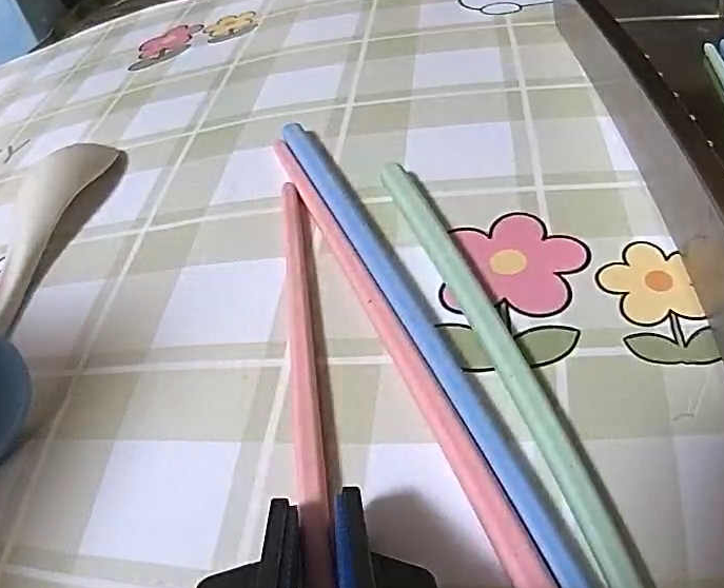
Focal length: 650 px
Q1. closer to camera: the spot at pixel (697, 189) or the desk located at (137, 405)? Tell me briefly.
A1. The spot at pixel (697, 189), by the look of it.

Q2. Looking from the camera, how much further away is the spot at pixel (51, 92) than the spot at pixel (666, 260)? A rough figure will do. Tell me briefly.
A2. Roughly 20 cm.

Q3. What depth does the camera see the spot at pixel (484, 94) at? A rough figure will do. Tell me briefly.
A3. I'd say 23 cm.

